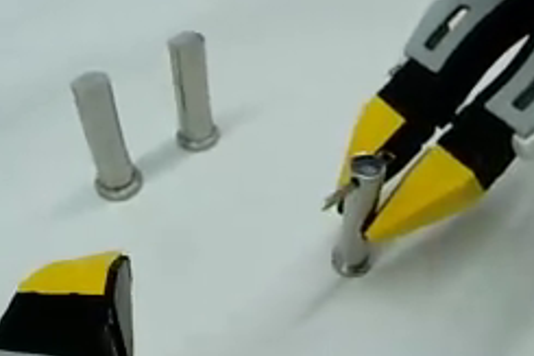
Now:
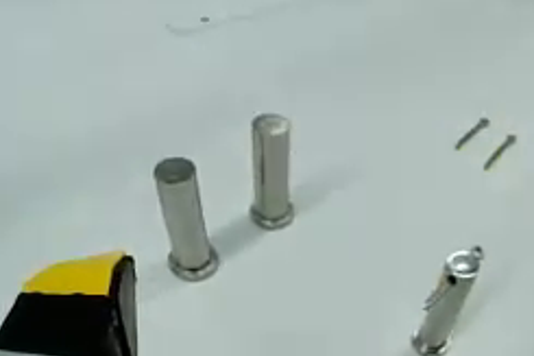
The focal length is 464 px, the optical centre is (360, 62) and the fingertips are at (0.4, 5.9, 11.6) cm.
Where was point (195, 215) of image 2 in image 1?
[113, 130]
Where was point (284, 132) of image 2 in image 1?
[198, 47]
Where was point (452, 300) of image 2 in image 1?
[361, 206]
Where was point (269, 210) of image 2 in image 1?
[193, 133]
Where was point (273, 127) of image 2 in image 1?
[186, 43]
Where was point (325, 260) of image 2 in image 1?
[246, 179]
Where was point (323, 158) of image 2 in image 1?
[252, 86]
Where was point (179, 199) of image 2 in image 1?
[96, 115]
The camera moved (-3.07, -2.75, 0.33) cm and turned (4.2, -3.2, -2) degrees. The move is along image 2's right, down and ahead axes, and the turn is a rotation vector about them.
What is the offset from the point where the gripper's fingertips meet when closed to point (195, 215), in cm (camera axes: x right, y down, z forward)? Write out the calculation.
Same point in image 1: (113, 130)
Lens distortion: too large to triangulate
Estimated depth ≈ 19.5 cm
Right of the camera ≈ -7.6 cm
Down from the camera ≈ 7.0 cm
From the fingertips = (right, down, depth) - fingertips = (-7.6, 7.0, 19.5) - (0.4, 5.9, 11.6) = (-8.0, 1.1, 7.9) cm
Between the fingers? no
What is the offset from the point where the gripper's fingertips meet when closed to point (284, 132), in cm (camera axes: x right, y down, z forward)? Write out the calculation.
Same point in image 1: (198, 47)
Lens distortion: too large to triangulate
Estimated depth ≈ 22.5 cm
Right of the camera = (x - centre x) × depth / focal length = (284 - 360) × 22.5 / 464 = -3.7 cm
Down from the camera = (y - centre y) × depth / focal length = (132 - 62) × 22.5 / 464 = 3.4 cm
From the fingertips = (right, down, depth) - fingertips = (-3.7, 3.4, 22.5) - (0.4, 5.9, 11.6) = (-4.1, -2.5, 10.9) cm
Between the fingers? no
